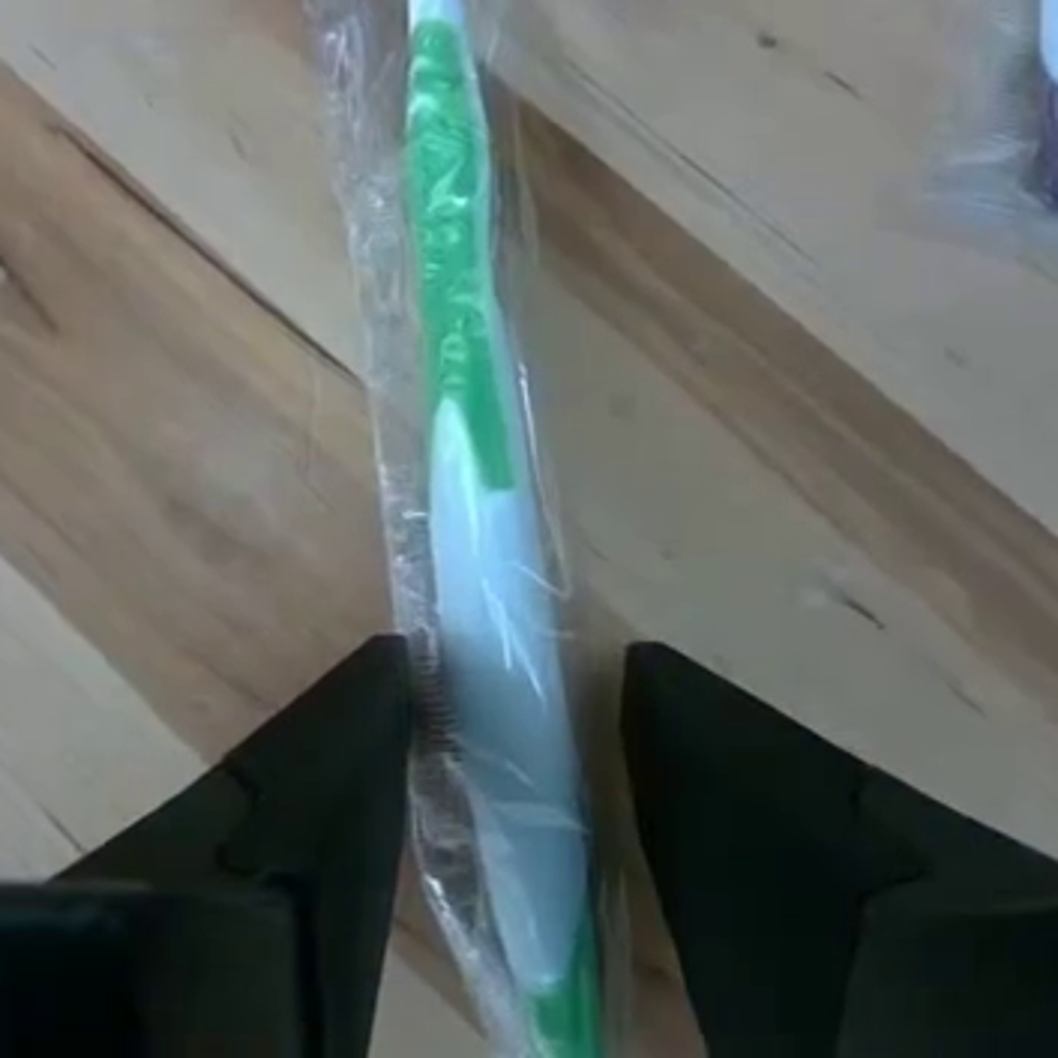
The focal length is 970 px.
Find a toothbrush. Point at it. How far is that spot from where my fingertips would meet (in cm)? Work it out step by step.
Where the fingertips would meet: at (537, 696), depth: about 11.0 cm
Toothbrush: at (505, 684), depth: about 9.5 cm
Forward = object depth - fingertip depth = 9.5 - 11.0 = -1.5 cm
Right of the fingertips: about -0.4 cm
Down from the fingertips: about -0.4 cm
Distance = sqrt(forward^2 + right^2 + down^2) = sqrt((-1.5)^2 + (-0.4)^2 + (-0.4)^2) = 1.6 cm
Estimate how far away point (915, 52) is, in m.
0.118
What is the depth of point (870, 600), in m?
0.104
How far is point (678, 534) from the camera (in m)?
0.104
